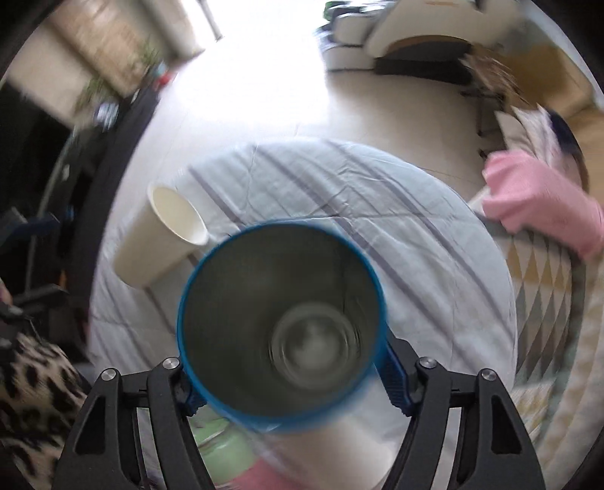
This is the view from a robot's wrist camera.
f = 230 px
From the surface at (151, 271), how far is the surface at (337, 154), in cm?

23.7 cm

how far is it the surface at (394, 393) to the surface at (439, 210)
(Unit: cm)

20.2 cm

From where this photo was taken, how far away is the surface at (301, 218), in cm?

22.4 cm

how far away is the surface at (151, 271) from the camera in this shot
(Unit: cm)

21.4 cm

